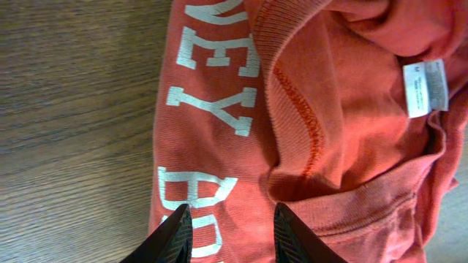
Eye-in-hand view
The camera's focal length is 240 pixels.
What depth would a depth sensor at the camera report for the T-shirt at (219, 131)?
A) 11 centimeters B) 21 centimeters

A

How broad is the white label at (425, 87), in cm? A rough figure will do.

3 centimeters

Estimate depth: the white label at (425, 87).
A) 58 centimeters B) 116 centimeters C) 15 centimeters D) 29 centimeters

C

Taking depth into account, what's the distance between the T-shirt at (219, 131) and the white label at (425, 87)?
A) 8 centimeters B) 14 centimeters C) 24 centimeters

B

